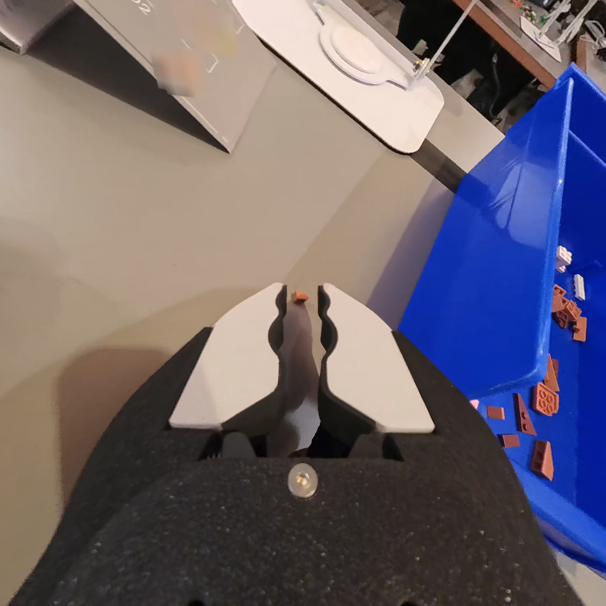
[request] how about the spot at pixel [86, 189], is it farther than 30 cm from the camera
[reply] No
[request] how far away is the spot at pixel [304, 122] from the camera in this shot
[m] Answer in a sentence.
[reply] Seen from the camera, the spot at pixel [304, 122] lies at a depth of 0.224 m.
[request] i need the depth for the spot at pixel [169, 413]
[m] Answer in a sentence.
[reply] Measured from the camera, the spot at pixel [169, 413] is 0.065 m away.
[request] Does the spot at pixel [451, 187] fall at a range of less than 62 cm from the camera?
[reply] Yes
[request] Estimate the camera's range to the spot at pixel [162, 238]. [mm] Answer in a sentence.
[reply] The range from the camera to the spot at pixel [162, 238] is 150 mm.
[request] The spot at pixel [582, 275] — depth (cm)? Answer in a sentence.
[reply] Along the camera's viewing axis, the spot at pixel [582, 275] is 27.9 cm out.
